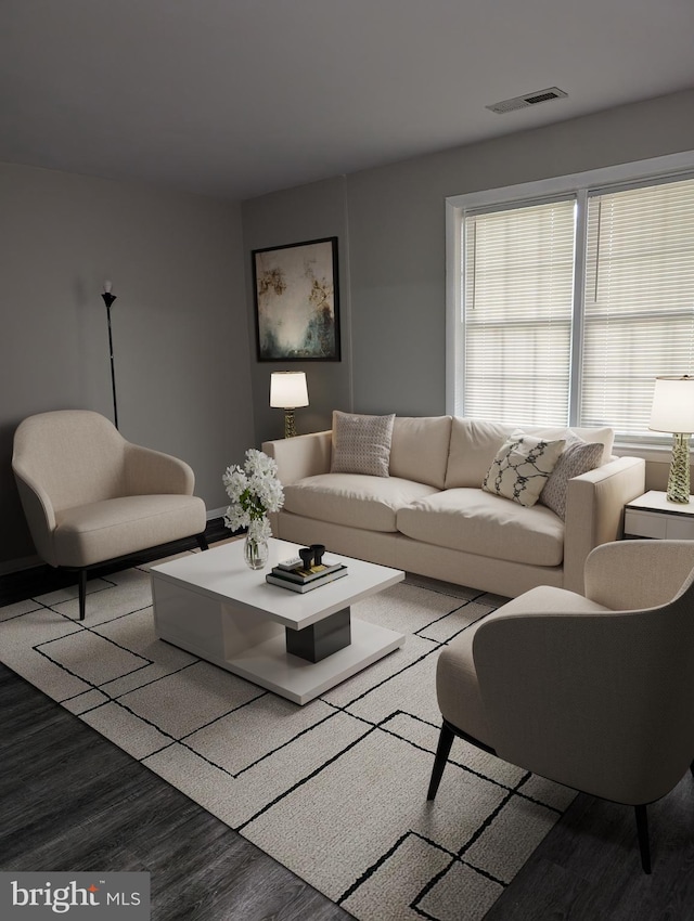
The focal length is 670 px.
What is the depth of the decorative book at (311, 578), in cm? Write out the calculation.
Endpoints: (265, 576), (345, 576)
Real size ≈ 33.4 cm
Apparent size = 345 − 265 = 80 px
Depth = focal length × real size ÷ apparent size = 670 × 33.4 ÷ 80 = 279.7 cm
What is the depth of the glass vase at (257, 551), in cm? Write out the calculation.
Endpoints: (254, 538), (254, 570)
Real size ≈ 14.3 cm
Apparent size = 570 − 538 = 32 px
Depth = focal length × real size ÷ apparent size = 670 × 14.3 ÷ 32 = 299.4 cm
